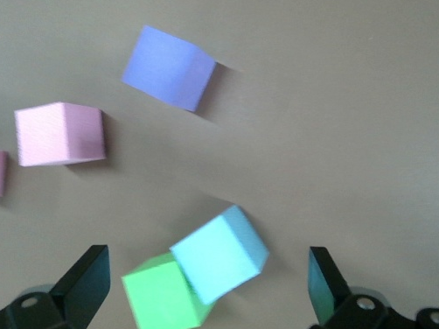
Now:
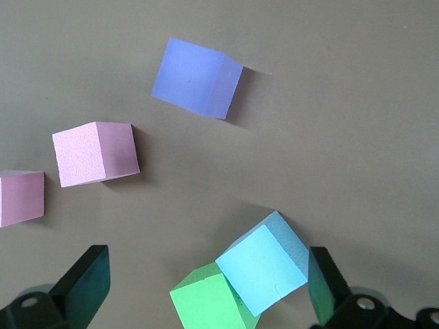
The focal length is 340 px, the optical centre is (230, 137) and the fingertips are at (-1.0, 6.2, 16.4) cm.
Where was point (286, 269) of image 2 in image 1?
[241, 260]
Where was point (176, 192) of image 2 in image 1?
[138, 180]
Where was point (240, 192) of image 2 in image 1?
[201, 184]
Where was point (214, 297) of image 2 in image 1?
[167, 285]
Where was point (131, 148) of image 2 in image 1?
[98, 132]
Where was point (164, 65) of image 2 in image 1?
[137, 52]
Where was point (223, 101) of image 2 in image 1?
[193, 93]
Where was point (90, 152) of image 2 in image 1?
[55, 133]
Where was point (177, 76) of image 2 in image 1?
[148, 64]
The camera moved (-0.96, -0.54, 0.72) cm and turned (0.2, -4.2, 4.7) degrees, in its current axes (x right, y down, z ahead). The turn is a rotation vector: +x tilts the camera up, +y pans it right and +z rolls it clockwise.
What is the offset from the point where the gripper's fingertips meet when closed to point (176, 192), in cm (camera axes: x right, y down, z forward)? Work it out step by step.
In image 1: (138, 180)
Lens distortion: small
Without the rotation = (138, 180) rotated by (-0.2, 4.2, -4.7) degrees = (168, 187)
Parallax in x = 168 - 176 = -8 px, too small to triangulate
Estimated depth ≈ 38.8 cm
Right of the camera = (x - centre x) · depth / focal length = (176 - 230) · 38.8 / 340 = -6.2 cm
Down from the camera = (y - centre y) · depth / focal length = (192 - 137) · 38.8 / 340 = 6.3 cm
From the fingertips = (right, down, depth) - fingertips = (-6.2, 6.3, 38.8) - (-1.0, 6.2, 16.4) = (-5.2, 0.1, 22.4) cm
Between the fingers? no
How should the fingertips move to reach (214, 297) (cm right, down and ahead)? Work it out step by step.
In image 1: (167, 285)
Lens distortion: small
Without the rotation = (167, 285) rotated by (-0.2, 4.2, -4.7) degrees = (205, 289)
Parallax in x = 205 - 214 = -9 px, too small to triangulate
Estimated depth ≈ 30.9 cm
Right of the camera ≈ -1.4 cm
Down from the camera ≈ 14.7 cm
From the fingertips = (right, down, depth) - fingertips = (-1.4, 14.7, 30.9) - (-1.0, 6.2, 16.4) = (-0.4, 8.5, 14.5) cm
Between the fingers? no
